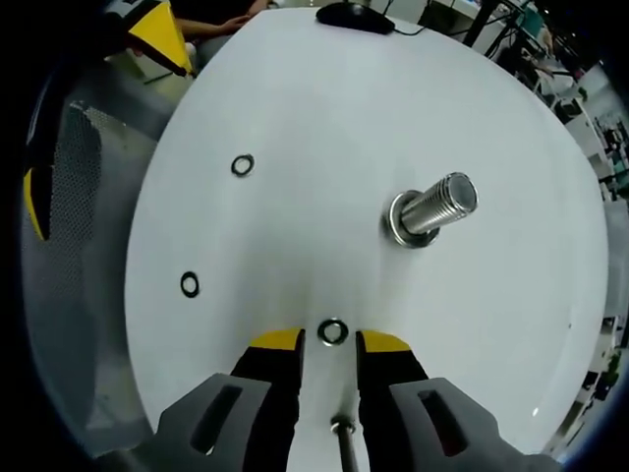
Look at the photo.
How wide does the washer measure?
That'd be about 0.020m.

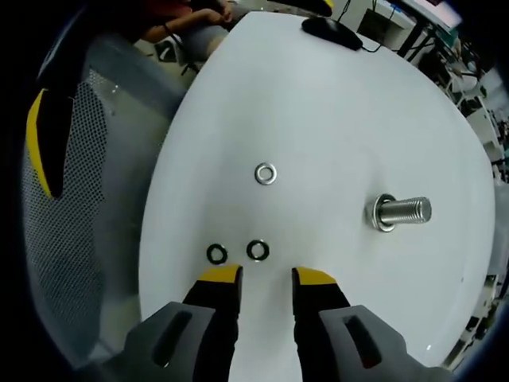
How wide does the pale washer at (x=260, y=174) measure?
That'd be about 0.019m.

